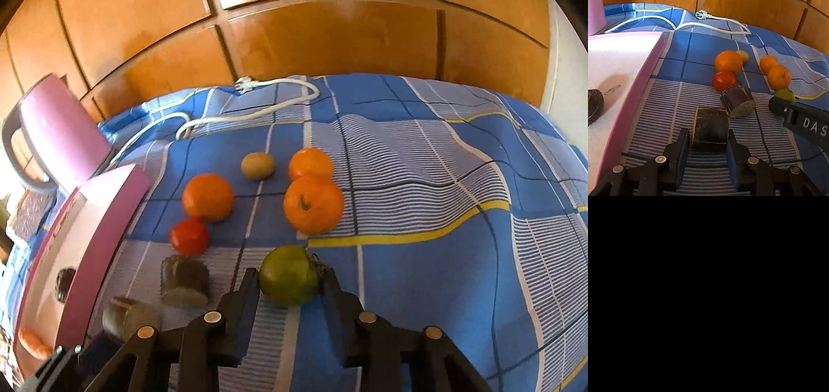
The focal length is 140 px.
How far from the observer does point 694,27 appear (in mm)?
282

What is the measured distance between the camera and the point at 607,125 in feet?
0.37

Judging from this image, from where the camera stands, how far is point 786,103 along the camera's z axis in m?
0.13

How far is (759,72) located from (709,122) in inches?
6.56

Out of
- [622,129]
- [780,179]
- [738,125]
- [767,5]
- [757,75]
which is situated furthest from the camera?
[767,5]

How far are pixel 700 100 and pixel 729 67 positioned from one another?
0.06 metres

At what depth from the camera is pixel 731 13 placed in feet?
1.32

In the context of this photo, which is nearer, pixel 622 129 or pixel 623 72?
pixel 622 129

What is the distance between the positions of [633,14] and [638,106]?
38.1 centimetres

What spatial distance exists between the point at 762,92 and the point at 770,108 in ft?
0.14

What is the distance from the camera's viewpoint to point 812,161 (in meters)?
0.12

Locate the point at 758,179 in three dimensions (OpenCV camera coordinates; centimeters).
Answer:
(2.6, 4.2, 6.1)

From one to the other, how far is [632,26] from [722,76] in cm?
29.3

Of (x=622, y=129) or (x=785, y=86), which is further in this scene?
(x=785, y=86)

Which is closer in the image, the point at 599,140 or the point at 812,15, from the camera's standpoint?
the point at 599,140

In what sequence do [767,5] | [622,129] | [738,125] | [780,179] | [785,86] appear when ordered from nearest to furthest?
1. [780,179]
2. [622,129]
3. [738,125]
4. [785,86]
5. [767,5]

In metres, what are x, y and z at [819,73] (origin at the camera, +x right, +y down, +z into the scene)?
(0.274, -0.060, 0.269)

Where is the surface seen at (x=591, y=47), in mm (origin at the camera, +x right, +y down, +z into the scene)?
(-234, -100, 198)

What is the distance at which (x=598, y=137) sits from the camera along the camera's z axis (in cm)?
10.1

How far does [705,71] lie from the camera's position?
204 millimetres

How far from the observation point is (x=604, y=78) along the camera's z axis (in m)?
0.15

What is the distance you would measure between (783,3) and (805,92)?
0.36 m

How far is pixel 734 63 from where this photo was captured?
7.31 inches
